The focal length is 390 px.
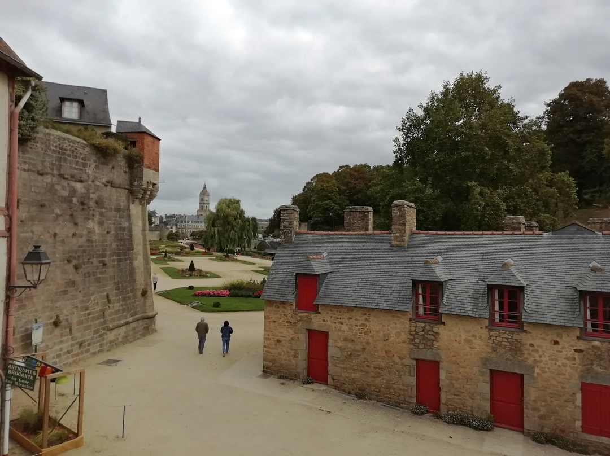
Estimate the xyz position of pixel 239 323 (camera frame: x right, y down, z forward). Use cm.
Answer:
(-345, 506, 2059)

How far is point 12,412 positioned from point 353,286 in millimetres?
9566

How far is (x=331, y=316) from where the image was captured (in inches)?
497

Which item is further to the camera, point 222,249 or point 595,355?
point 222,249

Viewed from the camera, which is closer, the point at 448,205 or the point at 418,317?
the point at 418,317

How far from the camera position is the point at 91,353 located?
1436 cm

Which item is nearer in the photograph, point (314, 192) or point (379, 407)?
point (379, 407)

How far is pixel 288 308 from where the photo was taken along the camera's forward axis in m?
13.4

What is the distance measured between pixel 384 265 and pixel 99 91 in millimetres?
15988

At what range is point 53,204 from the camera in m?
13.0

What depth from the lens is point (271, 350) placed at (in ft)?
44.7

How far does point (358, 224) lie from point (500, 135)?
12.1m

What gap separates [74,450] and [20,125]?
926cm

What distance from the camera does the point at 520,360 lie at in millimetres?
10008

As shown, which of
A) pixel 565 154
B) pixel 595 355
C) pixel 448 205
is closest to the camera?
pixel 595 355

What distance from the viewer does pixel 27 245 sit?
12.0m

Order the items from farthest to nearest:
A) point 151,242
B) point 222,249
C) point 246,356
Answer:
point 151,242 > point 222,249 > point 246,356

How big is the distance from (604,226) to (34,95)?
1772 centimetres

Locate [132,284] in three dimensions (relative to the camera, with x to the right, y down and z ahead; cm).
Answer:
(-751, 247, 1695)

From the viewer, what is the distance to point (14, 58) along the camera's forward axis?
22.2 ft

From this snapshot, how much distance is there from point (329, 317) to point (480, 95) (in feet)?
62.1

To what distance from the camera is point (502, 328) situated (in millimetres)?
10234

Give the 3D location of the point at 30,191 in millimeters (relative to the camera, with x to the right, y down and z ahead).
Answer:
(-8594, -1157, 12188)
